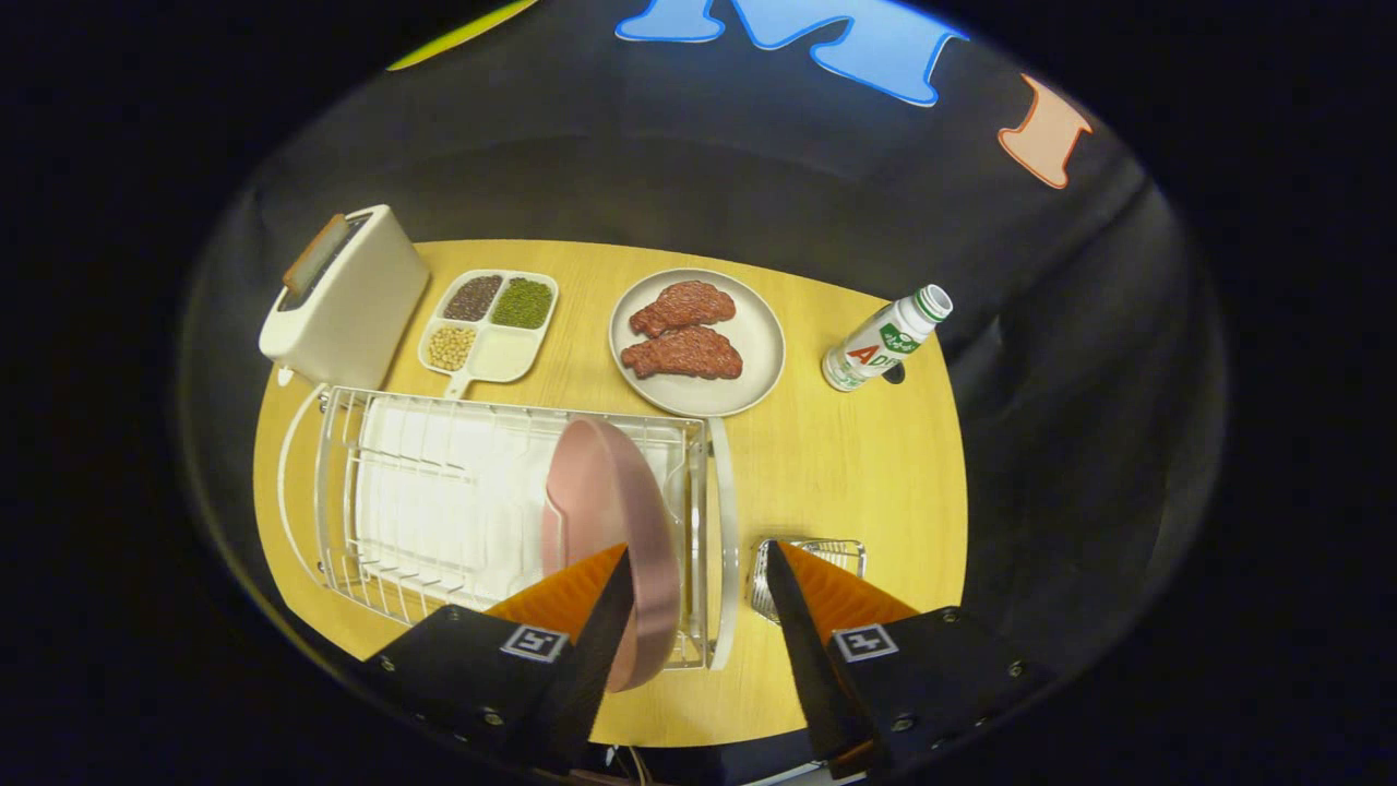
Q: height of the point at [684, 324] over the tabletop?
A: 0.017 meters
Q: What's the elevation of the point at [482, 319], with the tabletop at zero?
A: 0.016 meters
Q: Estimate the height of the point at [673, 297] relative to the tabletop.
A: 0.023 meters
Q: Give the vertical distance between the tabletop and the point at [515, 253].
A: 0.000 meters
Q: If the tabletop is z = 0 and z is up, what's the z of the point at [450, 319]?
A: 0.016 meters
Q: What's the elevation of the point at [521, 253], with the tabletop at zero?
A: 0.000 meters
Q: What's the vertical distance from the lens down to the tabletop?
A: 0.350 meters
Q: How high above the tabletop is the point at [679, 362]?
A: 0.020 meters
